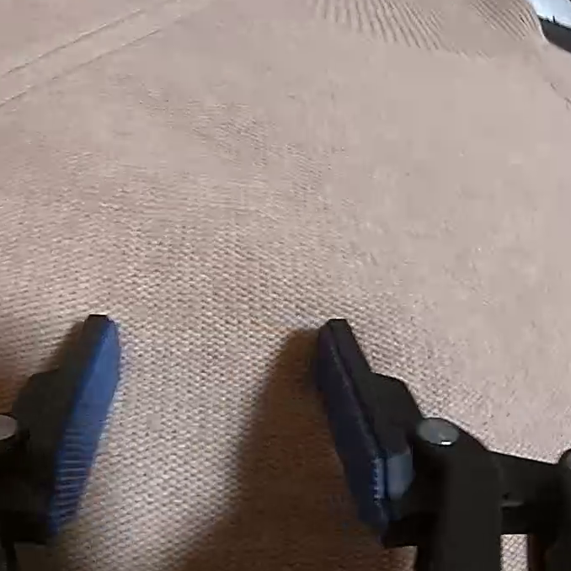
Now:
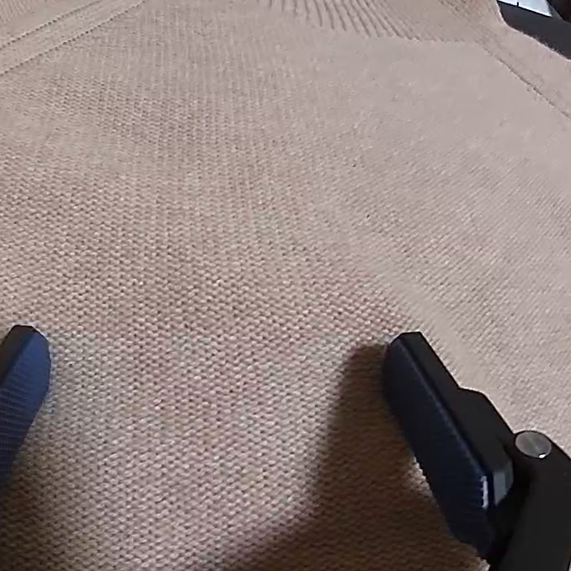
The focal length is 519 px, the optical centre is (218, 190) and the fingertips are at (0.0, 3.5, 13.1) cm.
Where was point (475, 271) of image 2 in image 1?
[518, 280]
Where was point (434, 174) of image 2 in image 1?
[481, 187]
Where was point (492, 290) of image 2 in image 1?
[533, 298]
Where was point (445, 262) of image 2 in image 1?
[491, 270]
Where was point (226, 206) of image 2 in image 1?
[290, 210]
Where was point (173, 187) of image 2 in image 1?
[239, 189]
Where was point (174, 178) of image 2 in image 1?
[241, 180]
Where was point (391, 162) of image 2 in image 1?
[441, 174]
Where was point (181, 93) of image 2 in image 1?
[244, 98]
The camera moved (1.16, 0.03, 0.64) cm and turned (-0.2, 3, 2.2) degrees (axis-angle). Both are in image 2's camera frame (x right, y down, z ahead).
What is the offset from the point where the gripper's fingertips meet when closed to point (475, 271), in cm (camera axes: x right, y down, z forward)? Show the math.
In image 1: (518, 280)
Lens distortion: too large to triangulate
Depth by eye ≈ 14.4 cm
Right of the camera ≈ 7.9 cm
Down from the camera ≈ 2.5 cm
From the fingertips = (right, down, depth) − fingertips = (7.9, 2.5, 14.4) − (0.0, 3.5, 13.1) = (7.9, -1.0, 1.3) cm
If I closed now, would that point be between the fingertips? no
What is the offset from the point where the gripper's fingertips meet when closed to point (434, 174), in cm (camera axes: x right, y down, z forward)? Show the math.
In image 1: (481, 187)
Lens distortion: too large to triangulate
Depth by eye ≈ 17.1 cm
Right of the camera ≈ 7.6 cm
Down from the camera ≈ -0.5 cm
From the fingertips = (right, down, depth) − fingertips = (7.6, -0.5, 17.1) − (0.0, 3.5, 13.1) = (7.6, -4.0, 4.0) cm
If I closed now, would that point be between the fingertips? no
